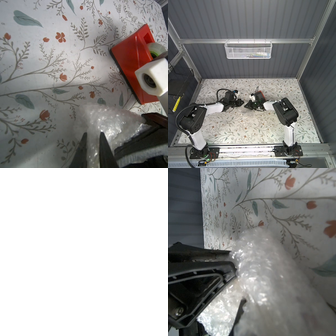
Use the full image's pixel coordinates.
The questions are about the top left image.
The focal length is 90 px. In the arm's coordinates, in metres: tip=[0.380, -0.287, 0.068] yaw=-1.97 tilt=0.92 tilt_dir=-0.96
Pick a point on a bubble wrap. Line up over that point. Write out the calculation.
Bubble wrap: at (110, 120)
Spot straight below the gripper: (93, 137)
Gap right in the picture ~ 0.019 m
Gap up in the picture ~ 0.014 m
Picture right, in the arm's axes = (cos(yaw), sin(yaw)) = (cos(-1.97), sin(-1.97)) = (-0.389, -0.921)
Picture up, in the arm's axes = (-sin(yaw), cos(yaw)) = (0.921, -0.389)
Move = gap right * picture right + gap up * picture up = 0.019 * (-0.389, -0.921) + 0.014 * (0.921, -0.389) = (0.006, -0.023) m
New position = tip + move = (0.380, -0.287) + (0.006, -0.023) = (0.386, -0.310) m
Length of the move = sqrt(0.006**2 + (-0.023)**2) = 0.024 m
Already lined up (within 0.02 m)? 0.024 >= 0.02, so no
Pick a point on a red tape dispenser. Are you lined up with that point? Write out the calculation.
Red tape dispenser: at (132, 65)
Spot straight below the gripper: (93, 137)
Gap right in the picture ~ 0.105 m
Gap up in the picture ~ 0.107 m
Picture right, in the arm's axes = (cos(yaw), sin(yaw)) = (cos(-1.97), sin(-1.97)) = (-0.389, -0.921)
Picture up, in the arm's axes = (-sin(yaw), cos(yaw)) = (0.921, -0.389)
Move = gap right * picture right + gap up * picture up = 0.105 * (-0.389, -0.921) + 0.107 * (0.921, -0.389) = (0.058, -0.138) m
New position = tip + move = (0.380, -0.287) + (0.058, -0.138) = (0.438, -0.425) m
Length of the move = sqrt(0.058**2 + (-0.138)**2) = 0.150 m
Lined up (within 0.02 m)? 0.150 >= 0.02, so no
